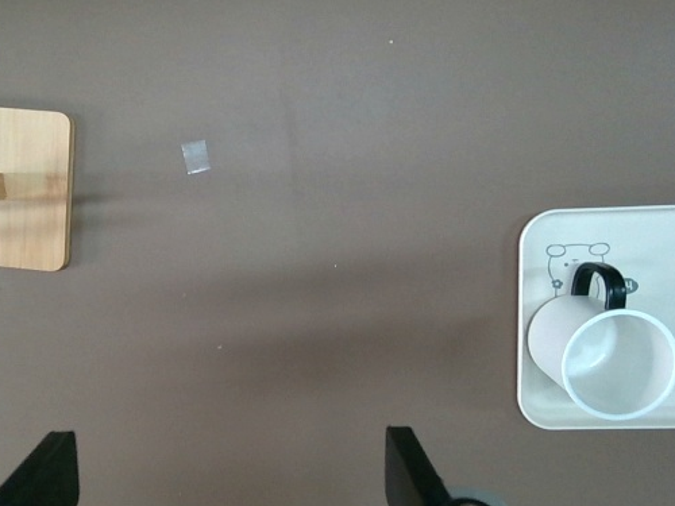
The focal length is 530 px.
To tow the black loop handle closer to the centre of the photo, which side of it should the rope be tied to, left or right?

Left.

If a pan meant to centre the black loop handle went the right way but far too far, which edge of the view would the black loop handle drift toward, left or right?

Left.

